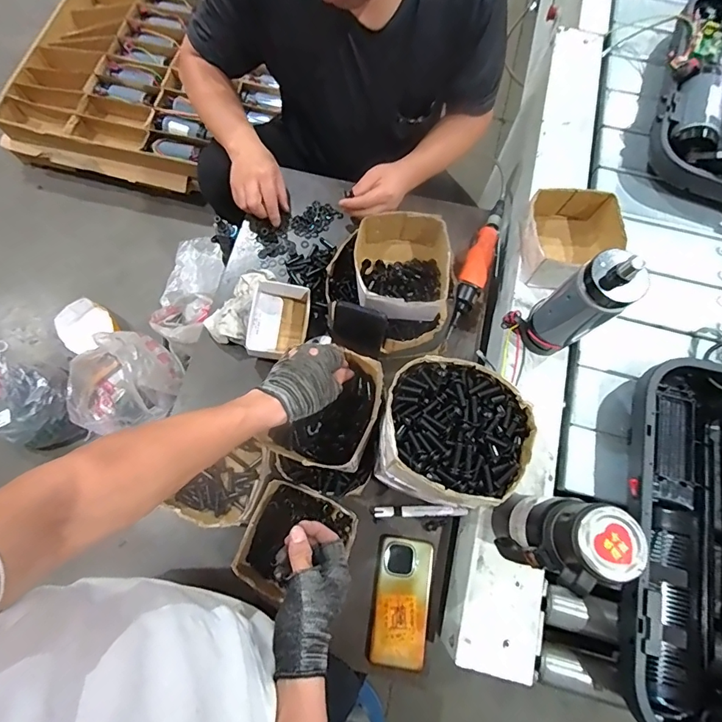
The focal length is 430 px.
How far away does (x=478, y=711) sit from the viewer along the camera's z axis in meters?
1.185

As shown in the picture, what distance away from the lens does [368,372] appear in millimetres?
597

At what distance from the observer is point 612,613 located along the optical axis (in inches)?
23.22

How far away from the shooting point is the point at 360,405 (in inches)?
23.61

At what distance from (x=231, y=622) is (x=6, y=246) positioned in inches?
67.92

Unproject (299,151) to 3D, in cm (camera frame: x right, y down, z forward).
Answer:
(-15.2, -51.5, 103.3)

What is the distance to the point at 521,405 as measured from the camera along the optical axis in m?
0.474

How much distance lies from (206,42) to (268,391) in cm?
70.1

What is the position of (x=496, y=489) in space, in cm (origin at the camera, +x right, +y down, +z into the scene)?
(14.2, 13.4, 45.3)

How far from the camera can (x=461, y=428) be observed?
46.2 cm

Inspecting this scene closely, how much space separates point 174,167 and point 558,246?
1.281 metres

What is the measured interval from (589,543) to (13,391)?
140.9 cm

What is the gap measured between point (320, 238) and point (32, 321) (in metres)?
1.200

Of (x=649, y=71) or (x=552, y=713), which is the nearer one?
(x=649, y=71)

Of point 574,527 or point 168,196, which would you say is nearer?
point 574,527

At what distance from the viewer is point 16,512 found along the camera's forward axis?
29.9 centimetres

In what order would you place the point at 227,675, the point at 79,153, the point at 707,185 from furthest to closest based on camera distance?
the point at 79,153 → the point at 707,185 → the point at 227,675

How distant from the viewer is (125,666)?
328 millimetres

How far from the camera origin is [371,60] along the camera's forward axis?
765 mm

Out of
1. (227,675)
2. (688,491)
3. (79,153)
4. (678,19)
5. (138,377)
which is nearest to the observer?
(227,675)

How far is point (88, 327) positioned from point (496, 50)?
139.5cm

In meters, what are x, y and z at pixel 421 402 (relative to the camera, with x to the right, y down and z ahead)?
(0.067, 0.045, 0.479)

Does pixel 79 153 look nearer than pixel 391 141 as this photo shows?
No
